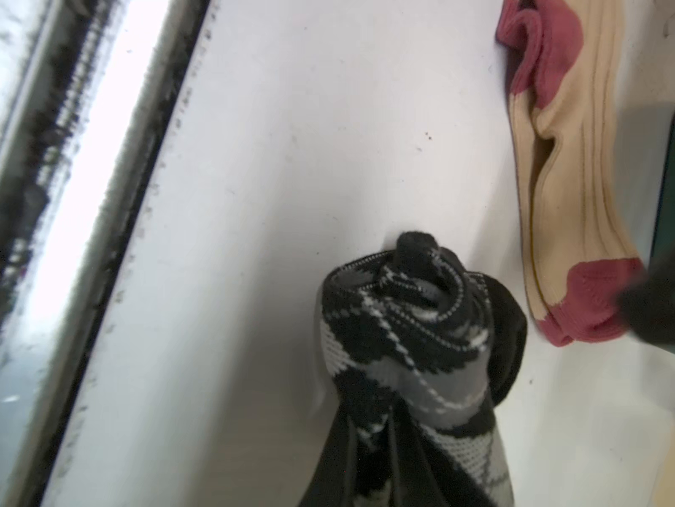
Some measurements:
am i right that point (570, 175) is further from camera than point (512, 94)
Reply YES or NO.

YES

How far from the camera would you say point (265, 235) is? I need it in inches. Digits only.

4

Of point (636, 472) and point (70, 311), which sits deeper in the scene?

point (636, 472)

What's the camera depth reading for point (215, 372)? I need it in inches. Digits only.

4

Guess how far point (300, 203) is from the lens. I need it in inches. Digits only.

4

